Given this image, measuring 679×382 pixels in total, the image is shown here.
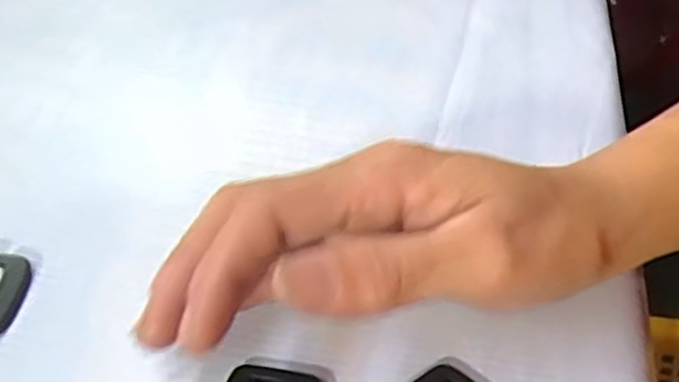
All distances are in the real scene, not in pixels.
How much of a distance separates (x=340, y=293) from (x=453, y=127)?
0.162 m

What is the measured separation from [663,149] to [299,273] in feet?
0.422

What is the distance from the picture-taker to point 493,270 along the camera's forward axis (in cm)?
18.2

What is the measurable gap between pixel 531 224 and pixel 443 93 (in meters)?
0.156

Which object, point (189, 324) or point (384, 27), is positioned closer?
point (189, 324)

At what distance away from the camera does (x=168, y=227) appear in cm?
26.7

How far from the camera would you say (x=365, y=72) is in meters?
0.346

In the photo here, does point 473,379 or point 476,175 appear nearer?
point 476,175

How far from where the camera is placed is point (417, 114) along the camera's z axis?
12.76 inches

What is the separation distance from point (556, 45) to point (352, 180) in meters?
0.221

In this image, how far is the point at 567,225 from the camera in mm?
197

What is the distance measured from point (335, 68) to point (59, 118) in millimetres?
125

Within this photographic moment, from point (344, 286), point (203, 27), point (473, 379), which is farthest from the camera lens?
point (203, 27)

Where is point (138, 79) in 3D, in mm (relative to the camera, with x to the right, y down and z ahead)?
(-90, -50, 329)

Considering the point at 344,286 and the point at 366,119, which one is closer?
the point at 344,286

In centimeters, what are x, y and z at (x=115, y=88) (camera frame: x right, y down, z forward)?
(-9.8, -4.5, 32.3)

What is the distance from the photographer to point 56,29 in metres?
0.353

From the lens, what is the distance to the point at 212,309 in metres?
0.183

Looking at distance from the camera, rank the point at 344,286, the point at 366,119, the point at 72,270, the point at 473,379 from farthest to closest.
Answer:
the point at 366,119, the point at 72,270, the point at 473,379, the point at 344,286

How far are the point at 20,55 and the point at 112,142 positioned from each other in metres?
0.079

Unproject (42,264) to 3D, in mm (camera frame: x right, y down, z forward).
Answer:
(-102, 25, 253)

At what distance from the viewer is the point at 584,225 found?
201 millimetres

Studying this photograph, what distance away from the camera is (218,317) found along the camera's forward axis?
184mm
